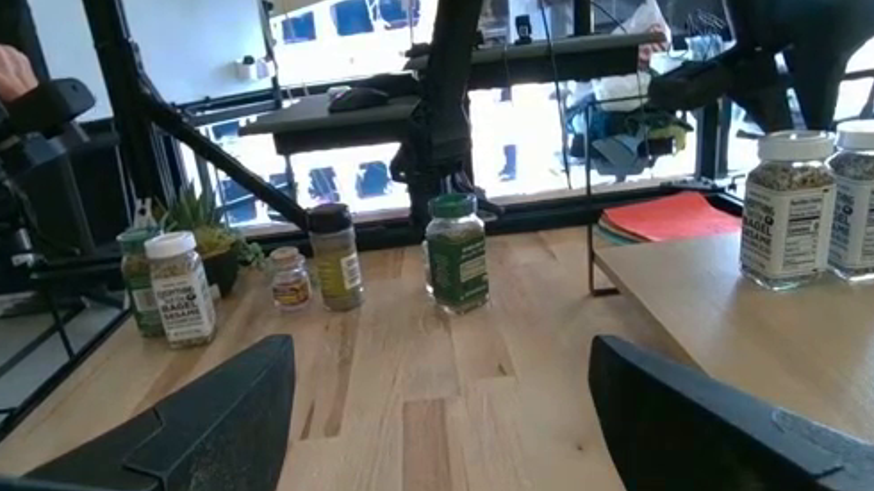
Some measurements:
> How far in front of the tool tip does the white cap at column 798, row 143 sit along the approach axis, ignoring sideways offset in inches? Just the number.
11.5
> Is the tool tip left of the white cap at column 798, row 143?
yep
